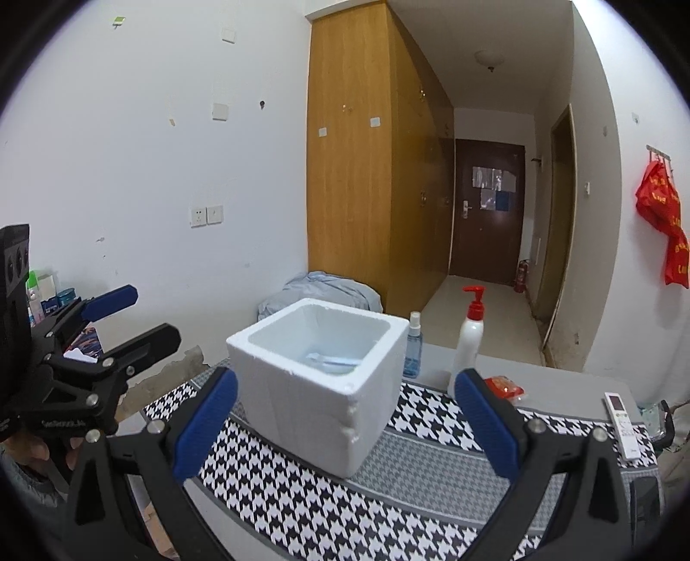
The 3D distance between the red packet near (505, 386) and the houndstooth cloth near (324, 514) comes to 0.37 metres.
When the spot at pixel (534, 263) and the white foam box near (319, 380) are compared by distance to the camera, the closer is the white foam box near (319, 380).
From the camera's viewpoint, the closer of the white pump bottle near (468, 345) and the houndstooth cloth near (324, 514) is the houndstooth cloth.
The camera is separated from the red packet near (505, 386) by 0.40 metres.
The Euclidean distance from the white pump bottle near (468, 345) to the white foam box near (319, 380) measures 0.26 metres.
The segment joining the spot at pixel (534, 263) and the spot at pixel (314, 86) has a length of 3.04 metres.
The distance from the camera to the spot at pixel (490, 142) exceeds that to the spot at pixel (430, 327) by 0.59 metres.
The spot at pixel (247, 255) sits 1.36 metres from the camera.
